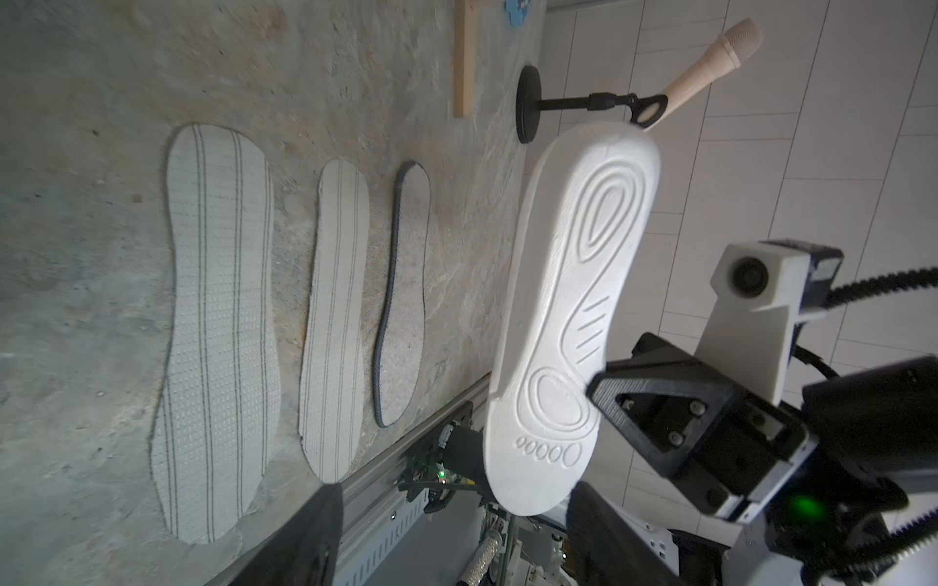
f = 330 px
| the white insole at (567,303) L-R distance from jaws (inches; count right as positive) | +2 |
| fingers to the white insole at (567,303) forward along the approach axis (inches) | 3 |
